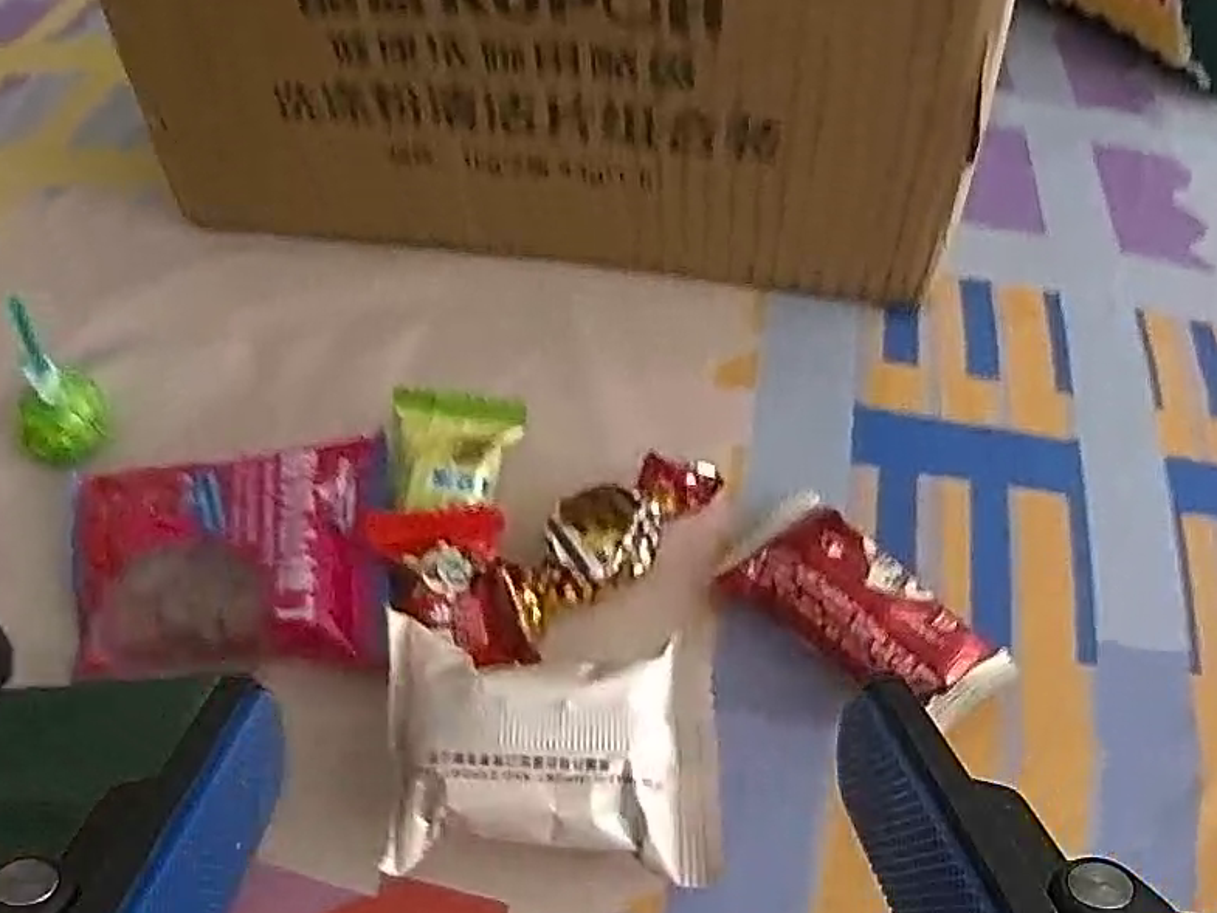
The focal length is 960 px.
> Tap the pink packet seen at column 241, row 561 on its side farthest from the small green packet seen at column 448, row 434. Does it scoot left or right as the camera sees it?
right
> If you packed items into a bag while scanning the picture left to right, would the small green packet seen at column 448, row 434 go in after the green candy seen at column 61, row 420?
yes
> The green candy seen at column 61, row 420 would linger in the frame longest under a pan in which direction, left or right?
left
